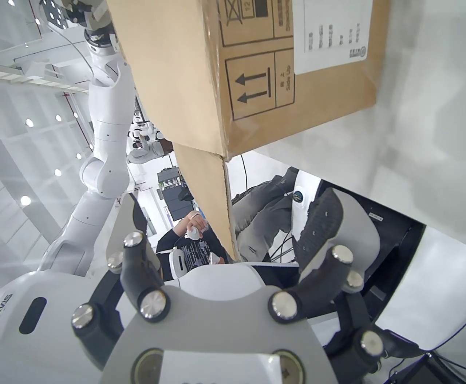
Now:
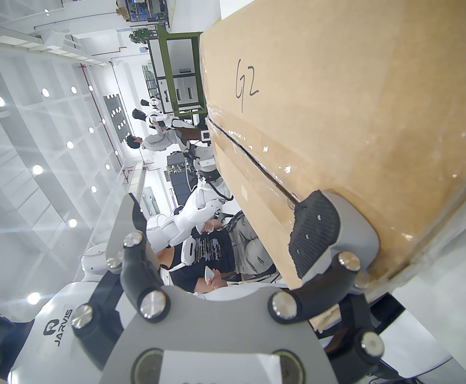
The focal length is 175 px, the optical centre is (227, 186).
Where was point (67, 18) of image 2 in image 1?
[47, 50]
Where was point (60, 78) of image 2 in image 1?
[44, 108]
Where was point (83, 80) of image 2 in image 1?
[67, 108]
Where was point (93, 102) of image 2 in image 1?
[79, 128]
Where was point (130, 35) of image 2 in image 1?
hidden
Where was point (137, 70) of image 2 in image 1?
hidden
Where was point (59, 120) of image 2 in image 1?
[45, 149]
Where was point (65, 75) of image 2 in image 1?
[49, 104]
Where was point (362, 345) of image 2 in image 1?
on the gripper
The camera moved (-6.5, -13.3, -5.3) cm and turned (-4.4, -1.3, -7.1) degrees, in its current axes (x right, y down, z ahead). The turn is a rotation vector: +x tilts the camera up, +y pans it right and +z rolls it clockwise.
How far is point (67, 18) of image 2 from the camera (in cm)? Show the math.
In image 1: (47, 50)
Lens distortion: too large to triangulate
Depth by eye: about 409.6 cm
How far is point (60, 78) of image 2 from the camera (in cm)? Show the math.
In image 1: (44, 108)
Lens distortion: too large to triangulate
Depth by eye: about 472.0 cm
